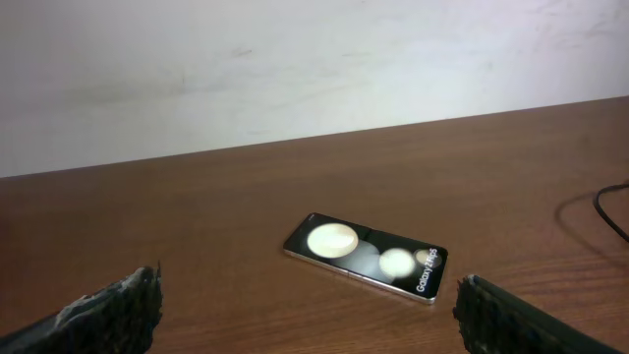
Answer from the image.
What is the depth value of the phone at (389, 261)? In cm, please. about 32.2 centimetres
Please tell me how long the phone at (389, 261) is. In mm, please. about 166 millimetres
